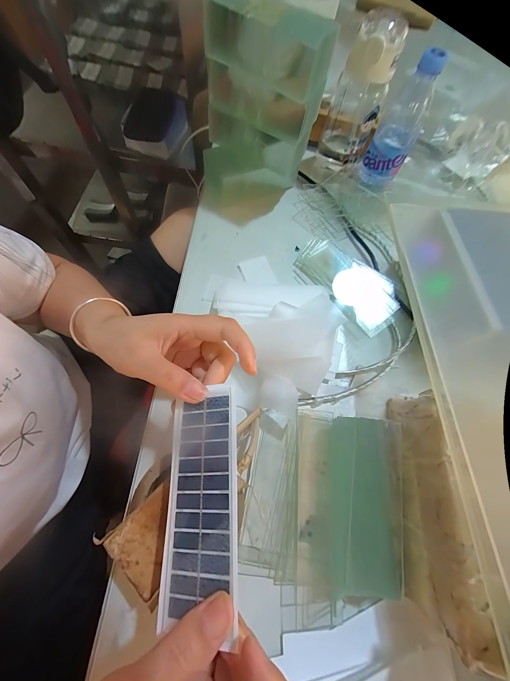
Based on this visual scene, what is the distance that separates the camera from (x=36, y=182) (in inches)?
23.93

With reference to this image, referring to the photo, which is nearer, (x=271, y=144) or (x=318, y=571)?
(x=318, y=571)

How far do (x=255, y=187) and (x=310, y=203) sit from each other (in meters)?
0.092

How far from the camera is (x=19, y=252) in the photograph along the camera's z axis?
0.896 ft

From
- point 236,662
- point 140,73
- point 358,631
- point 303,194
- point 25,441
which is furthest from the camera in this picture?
point 140,73

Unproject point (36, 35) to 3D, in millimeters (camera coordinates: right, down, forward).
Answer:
(-332, -463, 373)

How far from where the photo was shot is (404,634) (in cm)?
20.9

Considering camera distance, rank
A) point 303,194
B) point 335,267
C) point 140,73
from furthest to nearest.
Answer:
1. point 140,73
2. point 303,194
3. point 335,267

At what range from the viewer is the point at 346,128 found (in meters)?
0.410

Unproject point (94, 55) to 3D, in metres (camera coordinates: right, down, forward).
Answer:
(-0.409, -0.728, 0.627)

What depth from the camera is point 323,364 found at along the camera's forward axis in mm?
266

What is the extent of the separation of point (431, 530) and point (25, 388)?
1.238 feet

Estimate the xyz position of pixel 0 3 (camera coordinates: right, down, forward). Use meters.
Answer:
(-0.360, -0.477, 0.347)

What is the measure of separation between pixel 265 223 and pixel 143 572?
1.374ft

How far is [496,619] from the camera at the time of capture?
6.32 inches

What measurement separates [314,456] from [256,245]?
29.0 centimetres

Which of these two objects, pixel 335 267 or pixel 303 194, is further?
pixel 303 194

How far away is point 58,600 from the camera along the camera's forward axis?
30.5cm

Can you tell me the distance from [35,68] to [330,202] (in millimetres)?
529

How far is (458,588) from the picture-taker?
0.562 feet

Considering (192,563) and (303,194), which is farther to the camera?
(303,194)

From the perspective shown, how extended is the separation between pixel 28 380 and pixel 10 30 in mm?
539

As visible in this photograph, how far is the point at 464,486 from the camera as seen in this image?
0.618 feet
